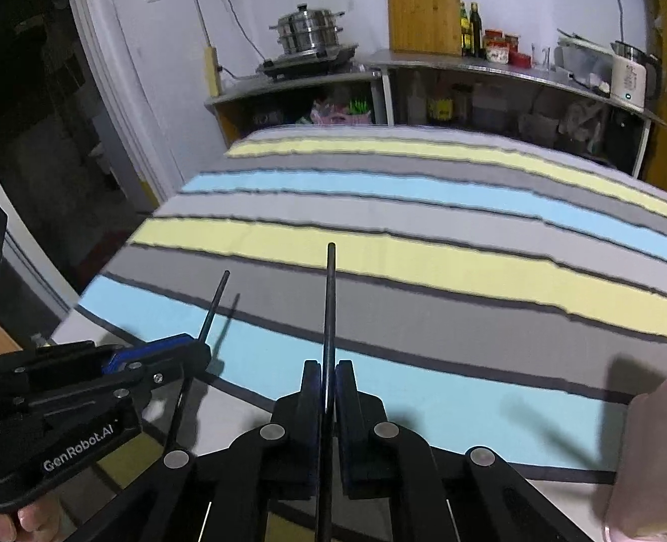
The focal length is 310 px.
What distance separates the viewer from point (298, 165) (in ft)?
1.21

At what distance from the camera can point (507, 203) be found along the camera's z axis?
10.00 inches

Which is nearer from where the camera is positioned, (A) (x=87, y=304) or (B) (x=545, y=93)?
(A) (x=87, y=304)

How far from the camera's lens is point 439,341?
0.17 m

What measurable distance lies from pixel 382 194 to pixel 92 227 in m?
2.73

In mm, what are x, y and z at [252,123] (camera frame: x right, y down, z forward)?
(-367, -686, 1283)

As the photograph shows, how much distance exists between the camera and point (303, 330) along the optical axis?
0.639 feet

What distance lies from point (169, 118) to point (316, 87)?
59.6 cm

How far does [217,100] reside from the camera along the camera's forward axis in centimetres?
108.8

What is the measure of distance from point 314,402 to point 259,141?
1.522 feet

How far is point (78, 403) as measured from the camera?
77 mm

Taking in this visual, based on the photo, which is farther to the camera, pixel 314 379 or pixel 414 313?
pixel 414 313

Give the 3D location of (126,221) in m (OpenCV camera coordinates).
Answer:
(-1.495, -0.386, 1.870)

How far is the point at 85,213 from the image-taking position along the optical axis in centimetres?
227.6

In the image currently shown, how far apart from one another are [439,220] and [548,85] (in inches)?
36.50

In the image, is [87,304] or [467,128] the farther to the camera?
[467,128]

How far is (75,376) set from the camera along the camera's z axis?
0.382 ft

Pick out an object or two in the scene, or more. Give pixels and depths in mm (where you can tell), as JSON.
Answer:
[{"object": "steel shelf", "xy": [502, 69], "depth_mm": 764}, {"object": "wooden cutting board", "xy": [424, 10]}, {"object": "stacked stainless steamer pot", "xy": [308, 31], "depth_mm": 936}]
